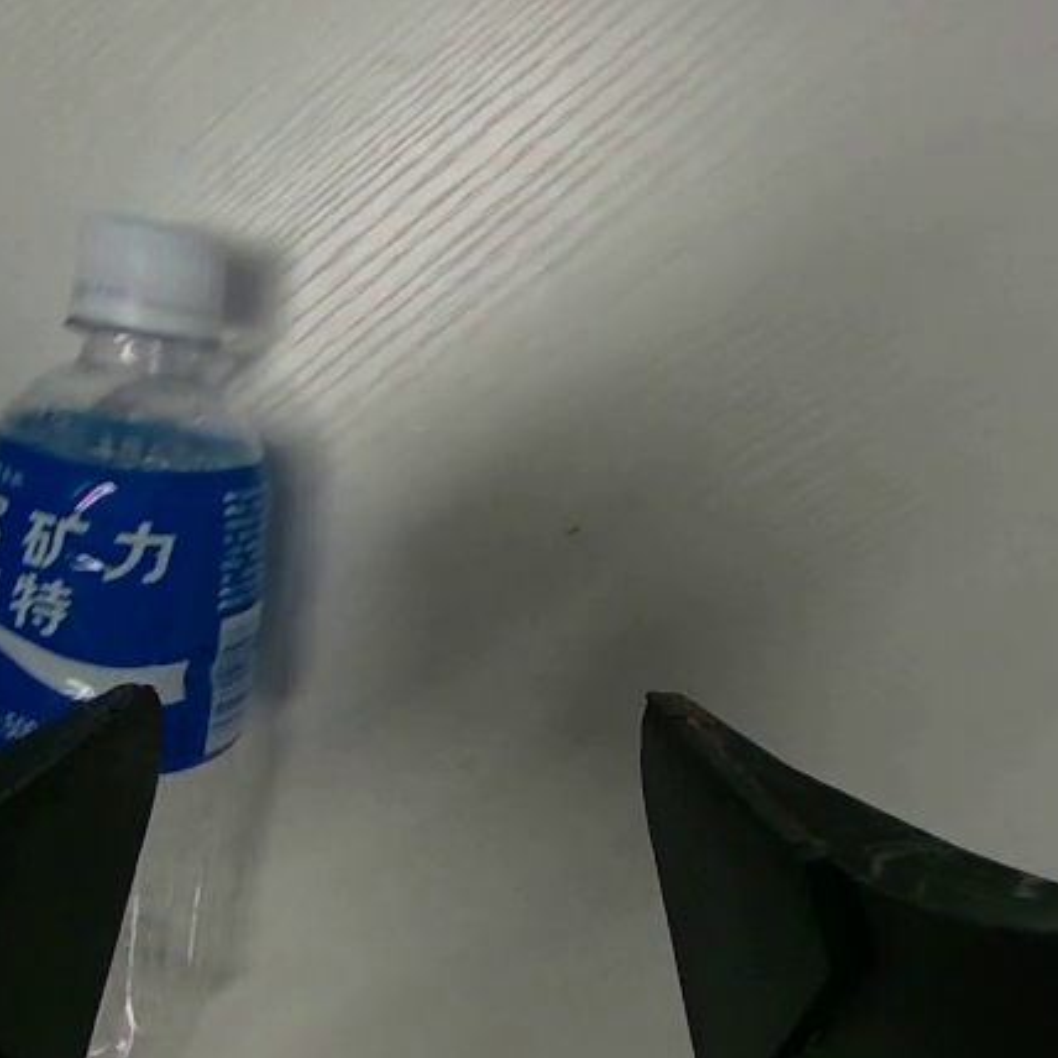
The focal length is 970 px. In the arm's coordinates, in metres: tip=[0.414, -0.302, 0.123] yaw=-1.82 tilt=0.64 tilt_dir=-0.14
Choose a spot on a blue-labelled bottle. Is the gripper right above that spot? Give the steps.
Blue-labelled bottle: at (122, 498)
Where the gripper would land: (445, 565)
Offset right in the image: about -0.060 m
Offset up in the image: about 0.025 m
Image right, in the arm's axes = (cos(yaw), sin(yaw)) = (cos(-1.82), sin(-1.82)) = (-0.247, -0.969)
Image up, in the arm's axes = (-sin(yaw), cos(yaw)) = (0.969, -0.247)
Move = offset right * image right + offset up * image up = -0.060 * (-0.247, -0.969) + 0.025 * (0.969, -0.247) = (0.039, 0.052) m
Goal = tip + move = (0.414, -0.302) + (0.039, 0.052) = (0.453, -0.250) m
Length of the move = sqrt(0.039^2 + 0.052^2) = 0.065 m
Lined up (within 0.02 m)? 0.065 >= 0.02, so no
